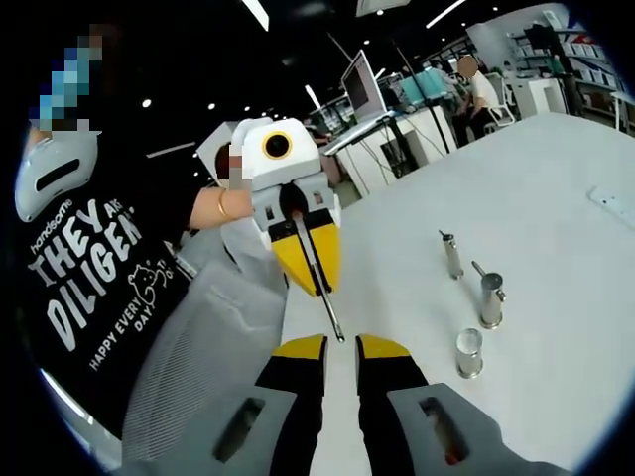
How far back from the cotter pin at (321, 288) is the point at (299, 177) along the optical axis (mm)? 79
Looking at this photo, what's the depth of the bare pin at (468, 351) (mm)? 105
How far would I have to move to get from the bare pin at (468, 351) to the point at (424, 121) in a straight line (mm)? 2121
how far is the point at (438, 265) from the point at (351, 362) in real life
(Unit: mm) 170
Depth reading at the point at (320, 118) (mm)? 4378
